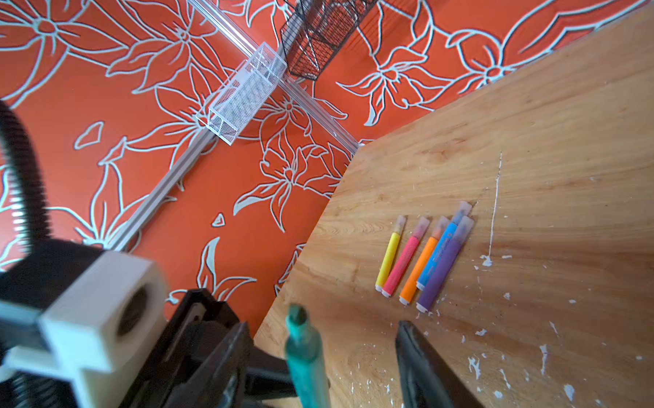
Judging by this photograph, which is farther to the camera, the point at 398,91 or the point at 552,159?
the point at 398,91

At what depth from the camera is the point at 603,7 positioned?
357 millimetres

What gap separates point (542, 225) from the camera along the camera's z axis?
27.0 centimetres

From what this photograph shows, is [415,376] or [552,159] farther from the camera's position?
[552,159]

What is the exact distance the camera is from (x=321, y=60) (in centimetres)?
68.8

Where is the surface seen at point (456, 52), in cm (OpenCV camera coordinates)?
(27.1, -29.9, 50.6)

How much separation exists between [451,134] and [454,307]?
33.1cm

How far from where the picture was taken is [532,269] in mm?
256

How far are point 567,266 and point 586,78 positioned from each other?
0.850 ft

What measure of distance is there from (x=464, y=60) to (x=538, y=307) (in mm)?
475

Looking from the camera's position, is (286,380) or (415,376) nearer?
(415,376)

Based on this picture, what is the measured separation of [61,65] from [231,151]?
1.426ft

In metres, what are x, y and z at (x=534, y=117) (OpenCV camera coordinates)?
(0.301, -0.119, 0.356)

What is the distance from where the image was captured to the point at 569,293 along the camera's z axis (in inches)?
8.80

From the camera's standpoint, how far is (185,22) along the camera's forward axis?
718 mm

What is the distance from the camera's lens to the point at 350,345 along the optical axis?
395 millimetres

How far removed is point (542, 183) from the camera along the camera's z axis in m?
0.294
